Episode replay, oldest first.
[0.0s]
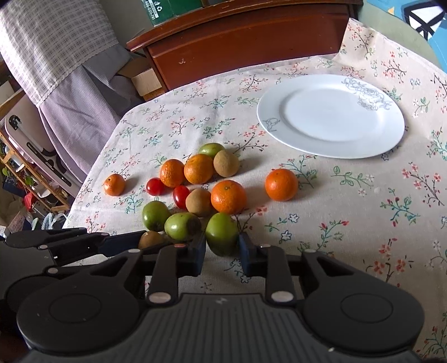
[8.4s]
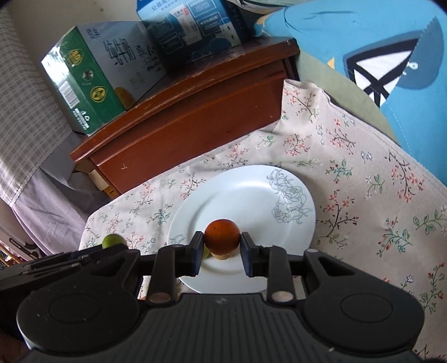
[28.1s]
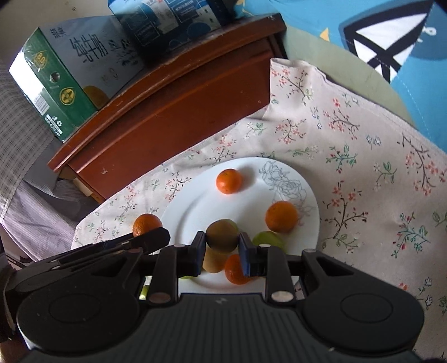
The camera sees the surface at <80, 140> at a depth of 29.5 centimeters.
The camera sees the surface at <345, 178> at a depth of 21.2 centimeters.
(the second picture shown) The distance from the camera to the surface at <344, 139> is 23.8 centimeters.
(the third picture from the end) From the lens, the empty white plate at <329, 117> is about 23.3 centimeters away.
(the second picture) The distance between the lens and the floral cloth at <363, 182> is 22.4 centimeters.
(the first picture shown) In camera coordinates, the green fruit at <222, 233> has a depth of 15.1 centimeters.
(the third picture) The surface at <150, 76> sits 25.7 centimeters from the camera.
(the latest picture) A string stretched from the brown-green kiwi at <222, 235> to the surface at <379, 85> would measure 18.4 centimeters.
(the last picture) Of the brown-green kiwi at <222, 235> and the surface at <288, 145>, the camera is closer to the brown-green kiwi at <222, 235>.
